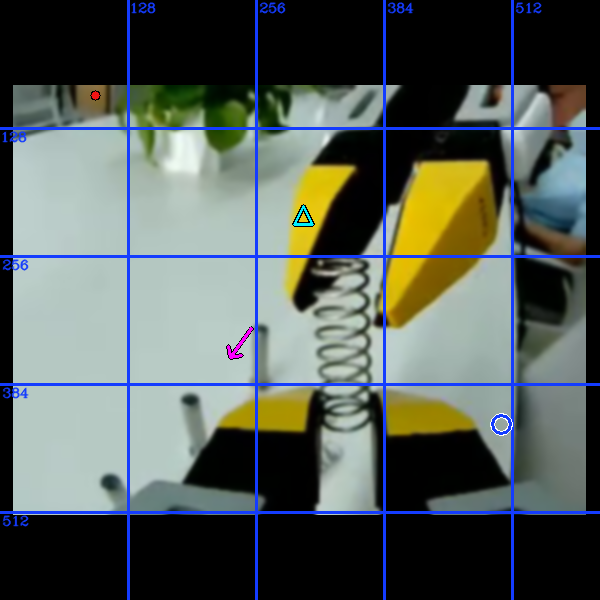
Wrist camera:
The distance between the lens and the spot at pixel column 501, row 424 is twenty-eight centimetres.
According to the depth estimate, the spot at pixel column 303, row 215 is twelve centimetres from the camera.
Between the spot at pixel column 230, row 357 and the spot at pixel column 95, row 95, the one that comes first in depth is the spot at pixel column 230, row 357.
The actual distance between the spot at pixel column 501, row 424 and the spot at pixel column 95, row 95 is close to four hundred eighty-one centimetres.
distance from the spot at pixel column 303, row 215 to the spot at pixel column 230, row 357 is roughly twenty-four centimetres
